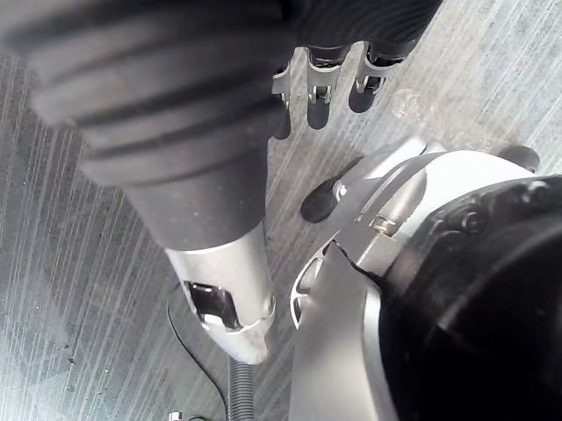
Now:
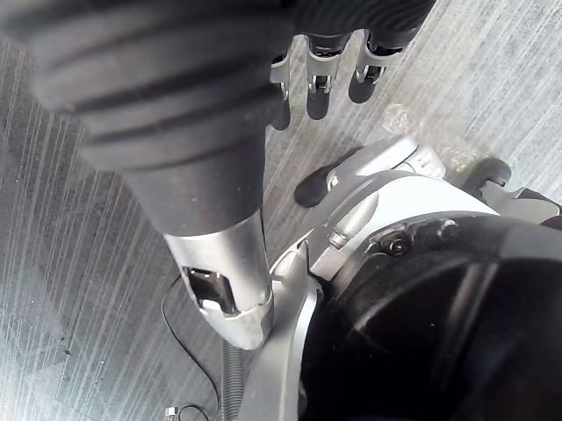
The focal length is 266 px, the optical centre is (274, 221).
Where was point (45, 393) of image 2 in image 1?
[48, 405]
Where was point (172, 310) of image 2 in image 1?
[178, 314]
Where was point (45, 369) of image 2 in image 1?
[48, 379]
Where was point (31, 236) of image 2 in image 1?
[37, 239]
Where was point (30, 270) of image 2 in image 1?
[35, 274]
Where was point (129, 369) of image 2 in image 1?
[134, 378]
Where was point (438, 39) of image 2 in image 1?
[446, 20]
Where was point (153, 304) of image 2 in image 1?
[158, 308]
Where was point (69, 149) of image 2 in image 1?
[76, 149]
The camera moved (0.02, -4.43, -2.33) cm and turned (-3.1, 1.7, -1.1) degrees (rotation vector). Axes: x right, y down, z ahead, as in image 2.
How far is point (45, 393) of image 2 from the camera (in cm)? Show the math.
Same point in image 1: (48, 405)
Lens distortion: small
With the camera's turn undone = (48, 405) rotated by (3.1, -1.7, 1.1) degrees = (39, 385)
Parallax in y = 385 - 393 = -8 px, too small to triangulate
Estimated depth ≈ 93.8 cm
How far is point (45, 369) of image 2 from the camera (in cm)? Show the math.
Same point in image 1: (48, 379)
Lens distortion: small
With the camera's turn undone = (48, 379) rotated by (3.1, -1.7, 1.1) degrees = (38, 360)
Parallax in y = 360 - 369 = -9 px, too small to triangulate
Estimated depth ≈ 90.0 cm
